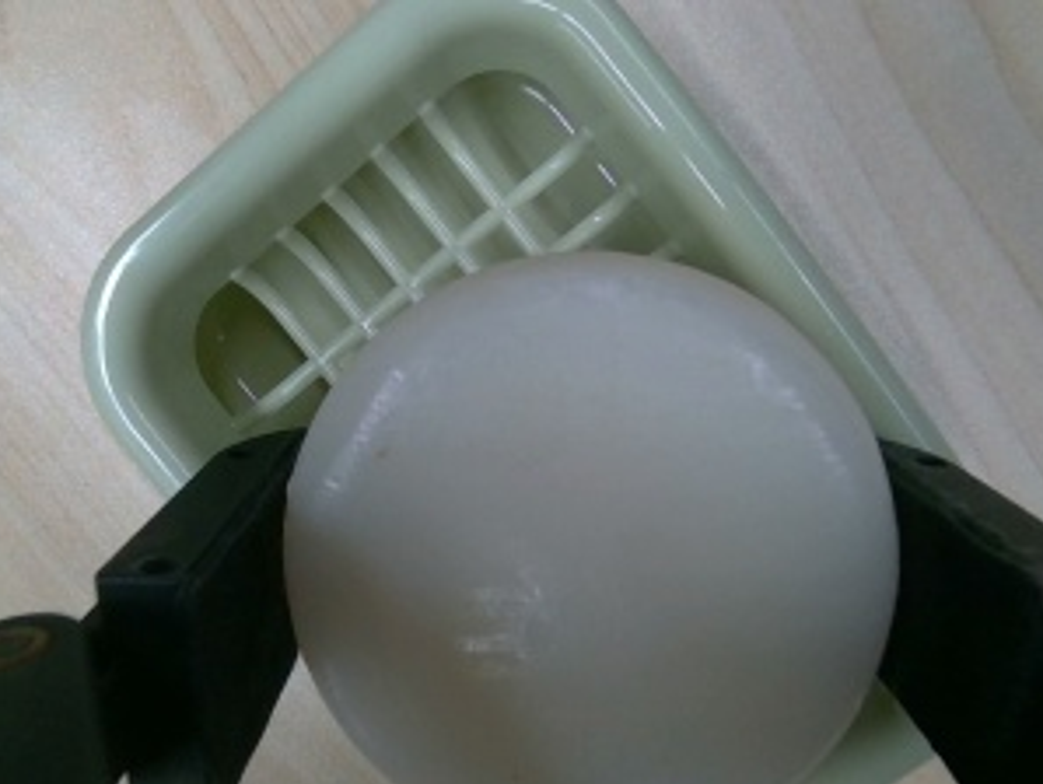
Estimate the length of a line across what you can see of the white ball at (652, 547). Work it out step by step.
Real span ~ 6.2 cm
Opposite edges: (288, 547), (894, 547)
Span in pixels = 894 - 288 = 606 px
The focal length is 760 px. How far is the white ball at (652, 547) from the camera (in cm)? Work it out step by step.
Depth = focal length * real span / span in pixels = 760 * 6.2 / 606 = 7.8 cm
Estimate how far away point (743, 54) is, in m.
0.117
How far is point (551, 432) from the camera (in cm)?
7.3
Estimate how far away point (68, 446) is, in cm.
13.5
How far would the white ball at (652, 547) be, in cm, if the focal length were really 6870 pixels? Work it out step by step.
Depth = focal length * real span / span in pixels = 6870 * 6.2 / 606 = 70.3 cm
